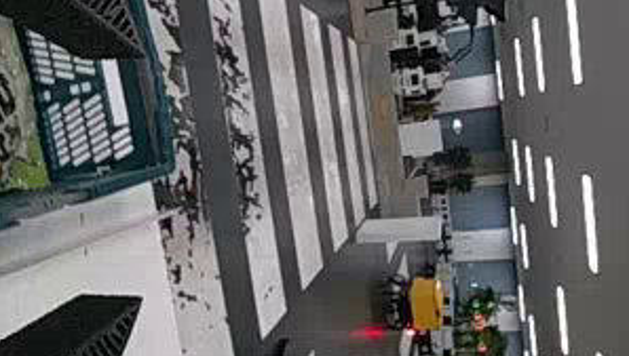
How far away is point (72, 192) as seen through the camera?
333 millimetres

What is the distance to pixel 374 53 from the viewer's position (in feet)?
23.58

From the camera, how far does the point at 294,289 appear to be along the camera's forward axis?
315.9cm

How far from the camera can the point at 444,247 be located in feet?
45.37

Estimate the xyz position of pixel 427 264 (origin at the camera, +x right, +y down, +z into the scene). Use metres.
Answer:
(3.113, 2.394, 12.706)

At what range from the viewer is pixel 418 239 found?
194.11 inches

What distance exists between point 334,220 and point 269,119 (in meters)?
1.56

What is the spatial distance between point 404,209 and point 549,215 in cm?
287.2

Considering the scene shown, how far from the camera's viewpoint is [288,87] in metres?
3.46

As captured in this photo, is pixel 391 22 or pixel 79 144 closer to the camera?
pixel 79 144

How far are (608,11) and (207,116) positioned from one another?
418.0 centimetres

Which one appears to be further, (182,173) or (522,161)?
(522,161)

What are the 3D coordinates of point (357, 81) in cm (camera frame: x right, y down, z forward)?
(56.3, -127.2, 600.1)

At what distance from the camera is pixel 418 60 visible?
29.173 feet

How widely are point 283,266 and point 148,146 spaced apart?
267.2 centimetres

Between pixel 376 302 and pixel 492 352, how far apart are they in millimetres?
5204

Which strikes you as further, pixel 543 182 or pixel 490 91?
pixel 490 91

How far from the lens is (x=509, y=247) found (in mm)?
13338

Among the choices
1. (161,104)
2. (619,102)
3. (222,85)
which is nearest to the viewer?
(161,104)

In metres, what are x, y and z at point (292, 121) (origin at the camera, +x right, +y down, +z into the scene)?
(-0.170, -0.434, 3.484)

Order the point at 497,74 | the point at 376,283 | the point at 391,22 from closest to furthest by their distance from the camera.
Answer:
the point at 376,283, the point at 391,22, the point at 497,74

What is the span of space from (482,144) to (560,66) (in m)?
7.04

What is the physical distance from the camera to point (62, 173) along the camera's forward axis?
477 millimetres
